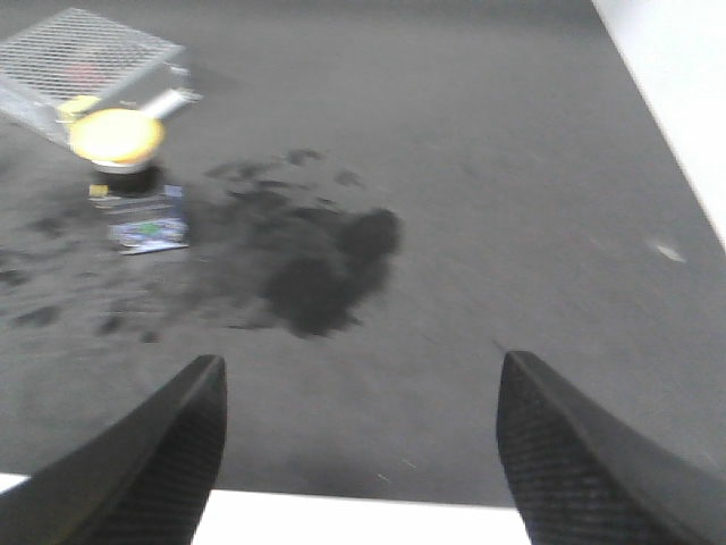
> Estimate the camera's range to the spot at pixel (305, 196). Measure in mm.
367 millimeters
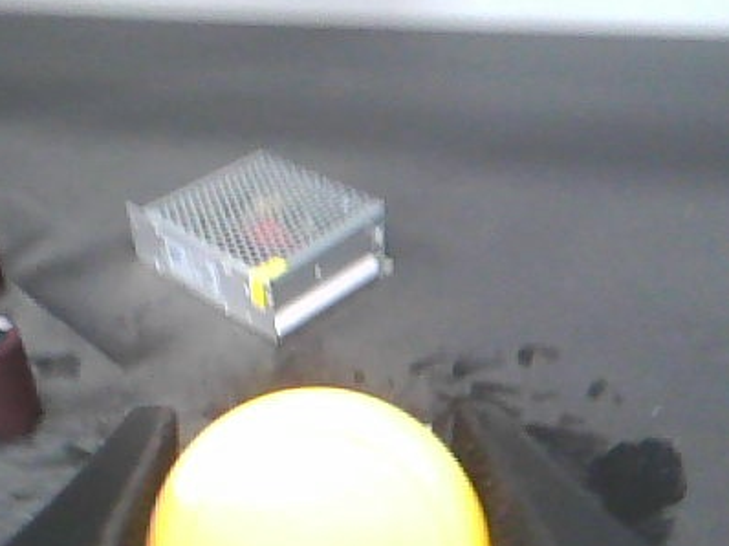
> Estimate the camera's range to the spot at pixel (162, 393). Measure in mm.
456 millimeters
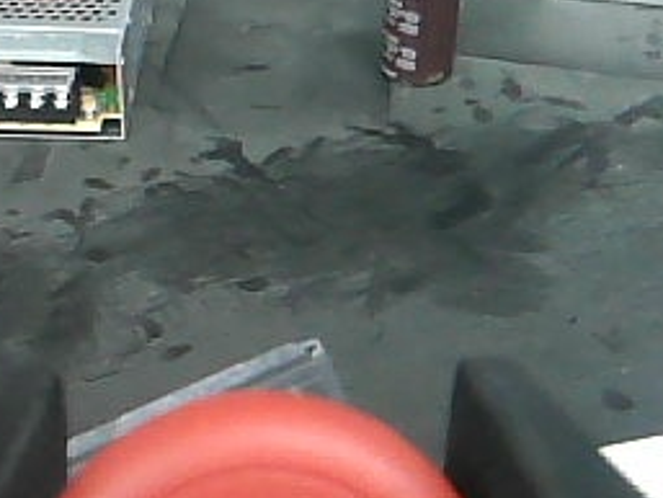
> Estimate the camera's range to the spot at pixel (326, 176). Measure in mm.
464 millimeters
